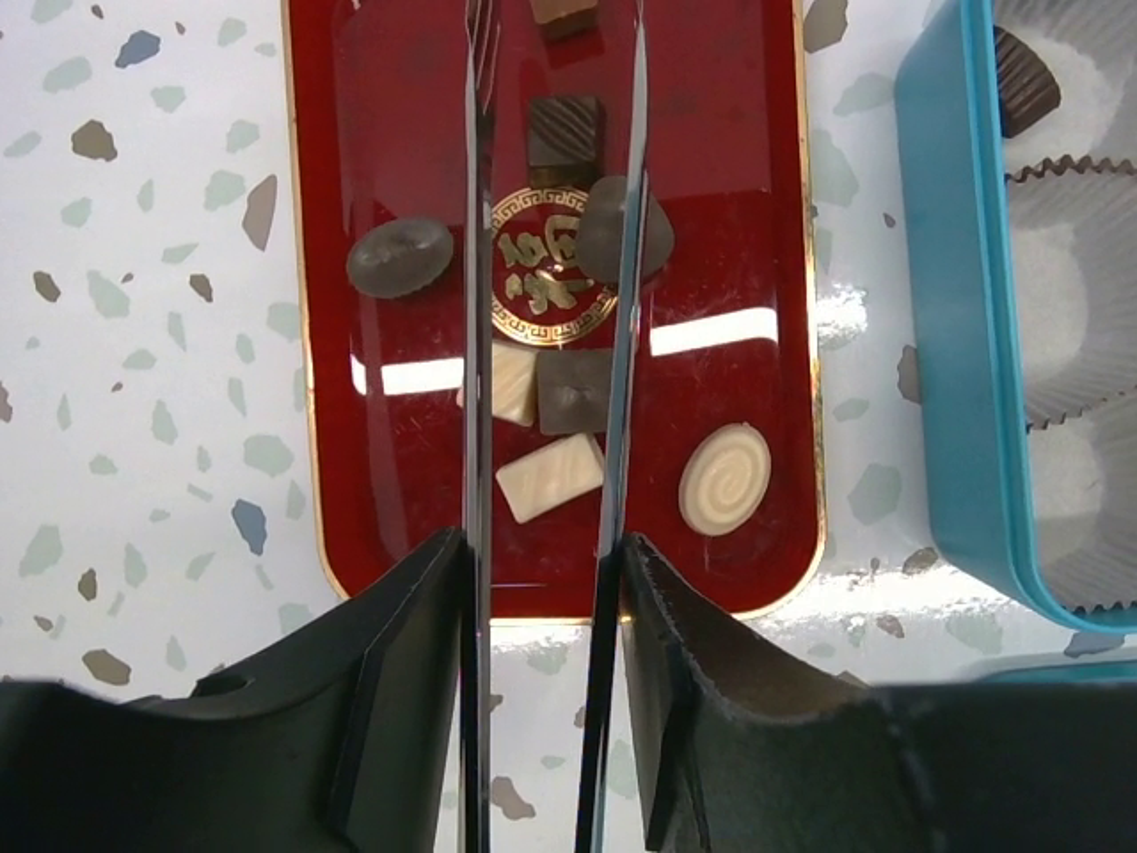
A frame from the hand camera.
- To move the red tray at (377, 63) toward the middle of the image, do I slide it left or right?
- right
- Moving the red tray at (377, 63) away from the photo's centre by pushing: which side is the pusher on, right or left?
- right
